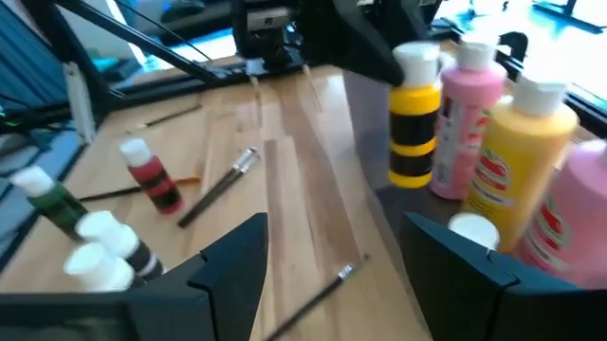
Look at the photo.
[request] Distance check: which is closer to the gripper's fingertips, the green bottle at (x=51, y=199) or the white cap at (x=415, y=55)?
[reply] The white cap
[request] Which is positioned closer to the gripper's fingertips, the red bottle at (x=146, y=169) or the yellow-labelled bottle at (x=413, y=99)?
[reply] The yellow-labelled bottle
